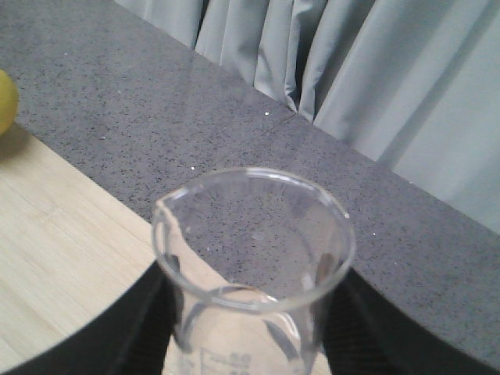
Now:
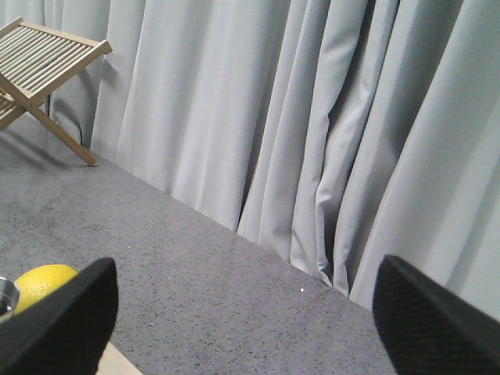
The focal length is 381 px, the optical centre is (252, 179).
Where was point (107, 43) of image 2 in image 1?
out of view
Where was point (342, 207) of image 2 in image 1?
[322, 21]
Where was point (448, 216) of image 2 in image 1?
[436, 36]
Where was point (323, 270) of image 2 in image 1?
[289, 95]
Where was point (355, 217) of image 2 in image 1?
[335, 33]
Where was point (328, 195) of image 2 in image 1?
[308, 5]
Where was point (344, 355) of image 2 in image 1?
[307, 175]
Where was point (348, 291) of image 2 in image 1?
[313, 117]
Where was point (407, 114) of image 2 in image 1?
out of view
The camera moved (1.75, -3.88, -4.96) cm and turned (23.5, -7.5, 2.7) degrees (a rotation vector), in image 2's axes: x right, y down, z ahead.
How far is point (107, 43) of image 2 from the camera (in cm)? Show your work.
In image 1: out of view, so can't triangulate
Depth by eye ≈ 80.6 cm
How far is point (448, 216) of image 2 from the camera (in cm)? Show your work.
In image 1: (436, 36)
Lens distortion: small
With the camera's turn undone = (436, 36) rotated by (-23.5, 7.5, -2.7) degrees = (483, 185)
Parallax in x = 483 − 448 = 35 px
Pixels from centre = 483 − 252 = 231 px
Depth = (focal length × move right − pixels from centre × move ahead) / parallax = (381 × 1.75 − 231 × (-4.96)) / 35 = (666.75 − (-1145.76)) / 35 = 1812.51 / 35 = 51.8 cm
